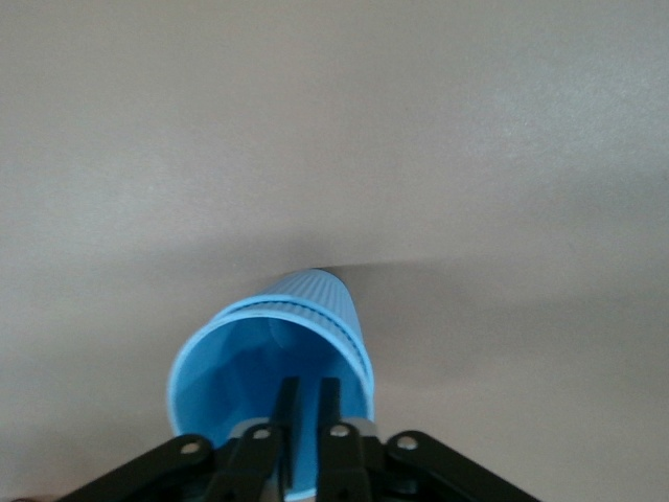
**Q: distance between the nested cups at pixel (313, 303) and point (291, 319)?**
Around 1.7 cm.

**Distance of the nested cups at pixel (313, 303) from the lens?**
15.9 cm from the camera.

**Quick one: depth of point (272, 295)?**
Roughly 15.9 cm from the viewpoint.

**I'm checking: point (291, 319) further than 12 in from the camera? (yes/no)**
No.

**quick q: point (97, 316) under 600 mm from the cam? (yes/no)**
Yes.

